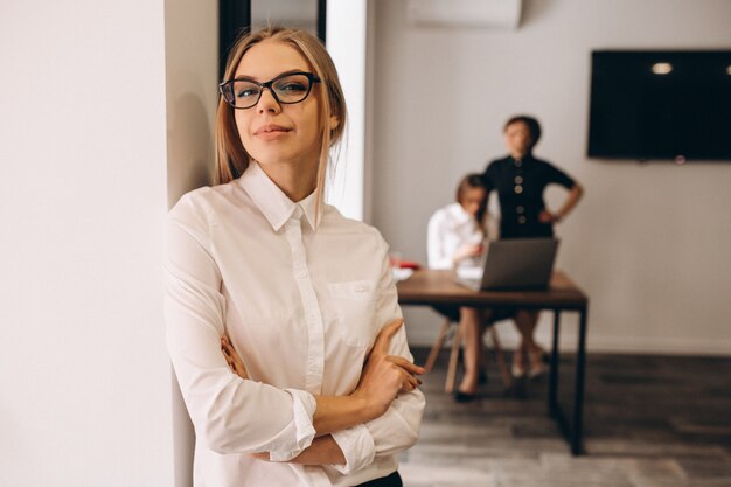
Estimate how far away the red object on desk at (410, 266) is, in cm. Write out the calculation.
Endpoints: (396, 263), (421, 267)
True size ≈ 14.6 cm
Size in pixels = √((421 − 396)² + (267 − 263)²) = 25 px
Focal length ≈ 660 px
Depth = focal length × true size / size in pixels = 660 × 14.6 / 25 = 385.4 cm
